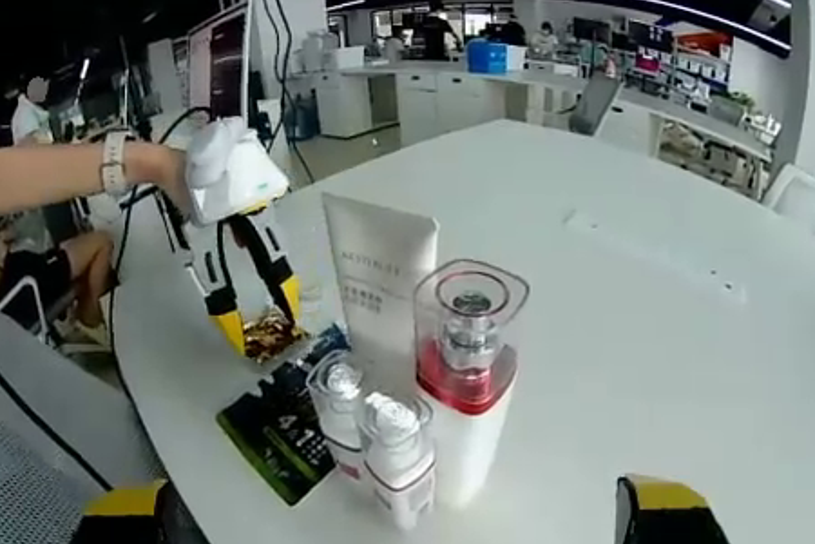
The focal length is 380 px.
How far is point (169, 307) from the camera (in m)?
0.422
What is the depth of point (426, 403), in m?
0.157
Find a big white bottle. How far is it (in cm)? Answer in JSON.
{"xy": [469, 301], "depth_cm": 13.8}
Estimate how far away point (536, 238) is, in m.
0.479
